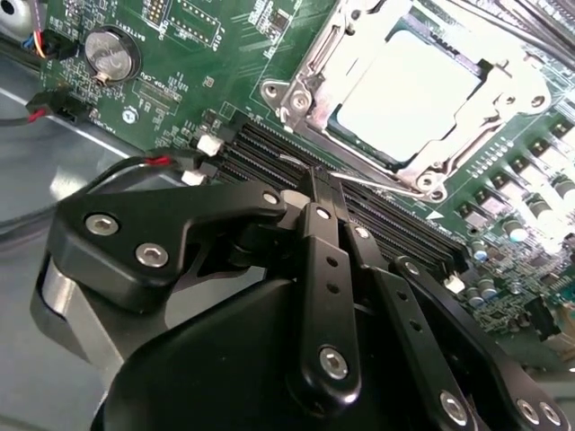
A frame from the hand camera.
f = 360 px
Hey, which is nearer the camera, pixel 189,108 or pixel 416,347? Pixel 416,347
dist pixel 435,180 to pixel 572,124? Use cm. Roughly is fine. 6 centimetres
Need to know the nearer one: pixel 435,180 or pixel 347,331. Pixel 347,331
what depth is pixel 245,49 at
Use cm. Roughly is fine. 15 centimetres
